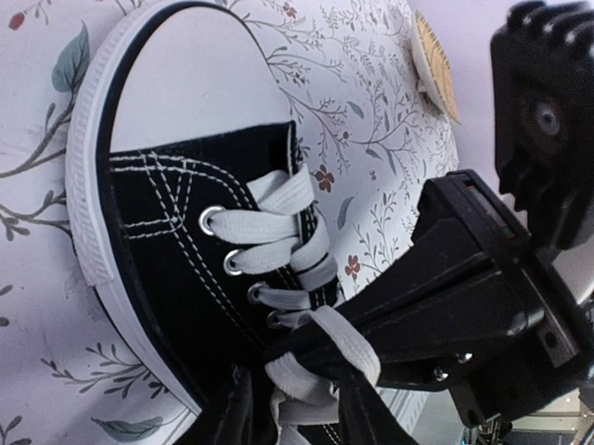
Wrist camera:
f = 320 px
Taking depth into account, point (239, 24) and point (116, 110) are 5.5 cm apart.
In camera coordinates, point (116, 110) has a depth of 7.1 cm.
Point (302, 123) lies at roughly 18.5 cm from the camera.
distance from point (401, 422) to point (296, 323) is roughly 24.4 cm
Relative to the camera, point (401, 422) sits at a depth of 25.5 cm.
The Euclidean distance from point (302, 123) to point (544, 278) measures 15.1 cm.
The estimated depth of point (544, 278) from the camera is 8.4 cm.
